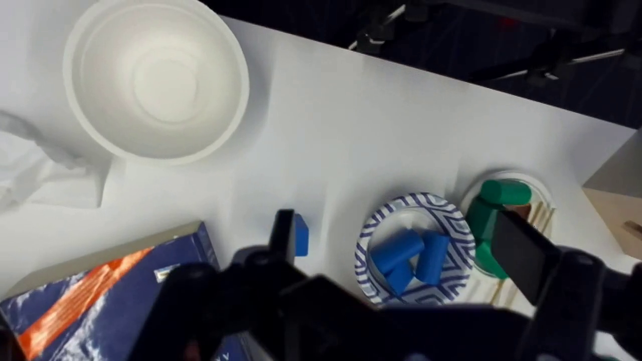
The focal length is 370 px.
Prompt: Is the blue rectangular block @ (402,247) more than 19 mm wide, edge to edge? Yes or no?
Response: Yes.

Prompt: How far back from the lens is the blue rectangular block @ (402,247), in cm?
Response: The depth is 43.9 cm.

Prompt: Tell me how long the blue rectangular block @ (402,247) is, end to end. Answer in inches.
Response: Roughly 2.5 in.

